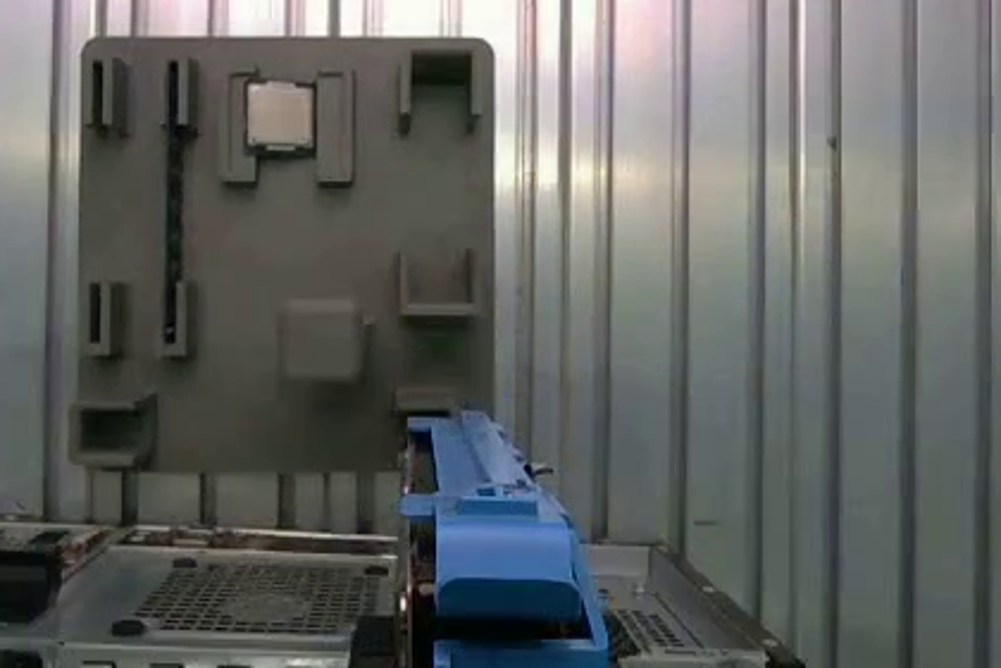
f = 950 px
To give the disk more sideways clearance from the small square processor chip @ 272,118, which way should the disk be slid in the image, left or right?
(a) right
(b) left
a

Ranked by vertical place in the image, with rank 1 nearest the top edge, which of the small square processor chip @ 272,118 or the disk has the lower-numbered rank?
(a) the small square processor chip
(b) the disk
a

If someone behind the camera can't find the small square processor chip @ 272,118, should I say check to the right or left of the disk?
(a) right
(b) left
b

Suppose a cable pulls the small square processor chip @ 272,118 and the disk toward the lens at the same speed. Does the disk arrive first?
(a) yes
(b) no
a

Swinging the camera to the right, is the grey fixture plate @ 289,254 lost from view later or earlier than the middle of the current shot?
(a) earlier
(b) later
a

